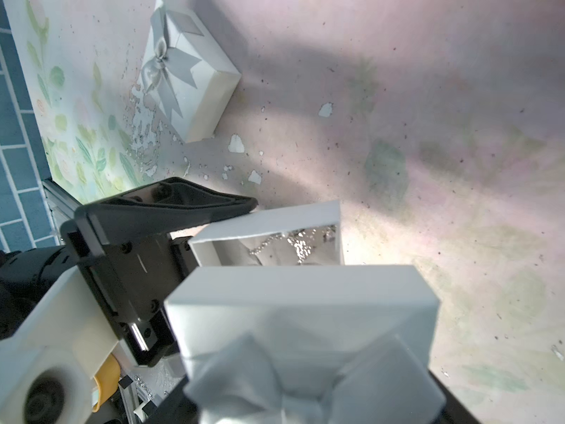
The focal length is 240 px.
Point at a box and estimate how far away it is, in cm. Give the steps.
Position in the image: (203, 92)
Endpoints: (150, 95), (216, 43)
Apparent span = √((216 - 150)² + (95 - 43)²) = 84 px
Real span ≈ 7.4 cm
Depth = focal length · real span / apparent span = 240 · 7.4 / 84 = 21.1 cm
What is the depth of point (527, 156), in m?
0.139
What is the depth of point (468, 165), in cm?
15.4
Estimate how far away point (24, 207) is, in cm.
51.3
